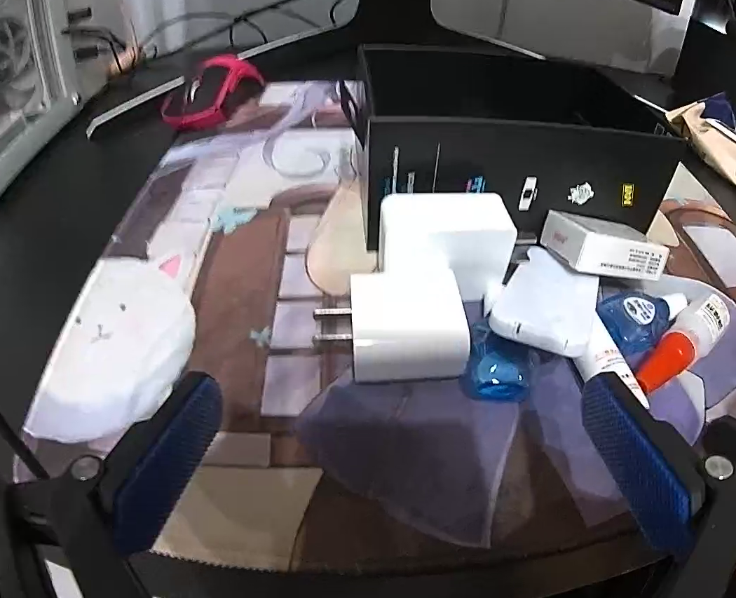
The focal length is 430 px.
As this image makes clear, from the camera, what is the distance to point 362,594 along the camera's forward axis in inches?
4.50

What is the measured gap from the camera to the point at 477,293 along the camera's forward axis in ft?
0.626

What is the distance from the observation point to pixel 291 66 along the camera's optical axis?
1.341ft

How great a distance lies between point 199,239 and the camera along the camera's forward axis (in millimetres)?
223

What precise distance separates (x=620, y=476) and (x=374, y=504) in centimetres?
8.1

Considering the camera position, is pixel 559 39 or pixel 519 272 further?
pixel 559 39

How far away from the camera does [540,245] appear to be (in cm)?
22.1

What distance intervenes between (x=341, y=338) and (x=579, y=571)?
132mm

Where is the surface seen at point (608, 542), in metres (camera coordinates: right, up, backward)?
(0.082, -0.090, -0.118)

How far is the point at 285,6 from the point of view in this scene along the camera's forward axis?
453 millimetres

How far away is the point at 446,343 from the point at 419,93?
190 mm

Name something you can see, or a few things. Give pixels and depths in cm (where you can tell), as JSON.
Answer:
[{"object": "open black box", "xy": [516, 162], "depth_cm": 18.2}, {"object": "white power bank", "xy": [544, 308], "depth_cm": 15.8}, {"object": "orange cap", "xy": [678, 340], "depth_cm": 15.2}, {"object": "red mouse", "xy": [208, 102], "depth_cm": 29.5}, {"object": "white tube", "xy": [608, 365]}, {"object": "small white carton", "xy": [604, 245], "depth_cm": 17.3}]

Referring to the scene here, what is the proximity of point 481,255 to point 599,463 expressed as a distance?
98mm

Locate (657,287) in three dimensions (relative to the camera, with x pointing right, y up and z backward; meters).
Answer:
(0.160, 0.002, -0.200)

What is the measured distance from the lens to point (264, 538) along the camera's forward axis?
12.5 centimetres

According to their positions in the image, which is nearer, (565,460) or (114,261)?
(565,460)

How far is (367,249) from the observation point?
217 millimetres

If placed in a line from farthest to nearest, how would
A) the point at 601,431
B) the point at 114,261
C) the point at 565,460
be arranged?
the point at 114,261 > the point at 565,460 > the point at 601,431
